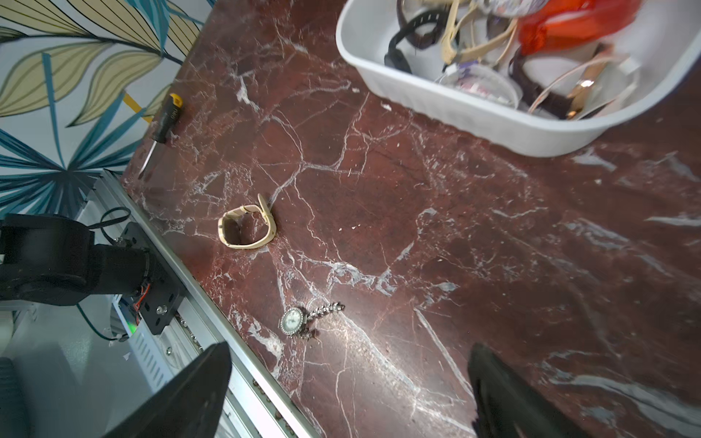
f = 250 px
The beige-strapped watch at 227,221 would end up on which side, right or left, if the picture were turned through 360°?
left

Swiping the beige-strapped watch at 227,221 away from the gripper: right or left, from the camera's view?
left

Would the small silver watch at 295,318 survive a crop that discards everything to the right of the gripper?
yes

